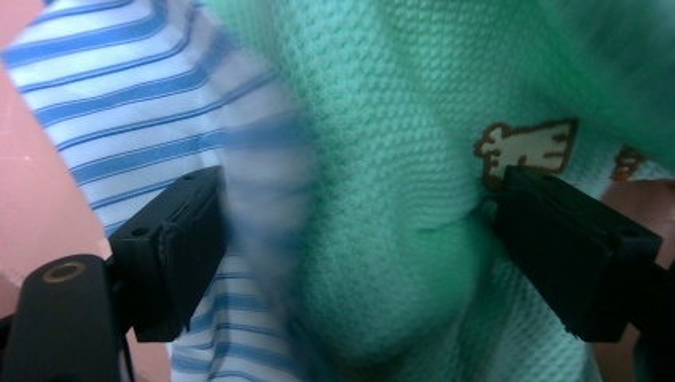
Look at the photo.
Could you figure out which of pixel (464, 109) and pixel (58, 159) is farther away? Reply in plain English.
I think pixel (58, 159).
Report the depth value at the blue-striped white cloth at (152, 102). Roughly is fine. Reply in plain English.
Its depth is about 96 millimetres.
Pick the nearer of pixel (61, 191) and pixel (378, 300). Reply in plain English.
That would be pixel (378, 300).
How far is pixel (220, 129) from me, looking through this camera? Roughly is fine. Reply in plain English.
The depth is 97 millimetres.
